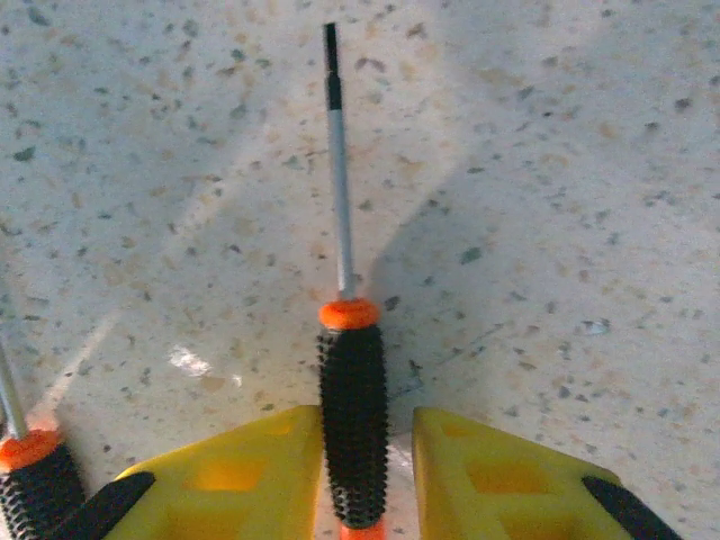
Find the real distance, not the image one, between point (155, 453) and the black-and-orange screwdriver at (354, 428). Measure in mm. 48
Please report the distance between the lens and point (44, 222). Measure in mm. 89
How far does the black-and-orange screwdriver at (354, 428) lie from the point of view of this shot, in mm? 86
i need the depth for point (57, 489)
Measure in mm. 91
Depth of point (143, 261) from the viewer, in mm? 90
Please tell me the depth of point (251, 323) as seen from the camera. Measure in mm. 92
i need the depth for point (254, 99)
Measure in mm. 84
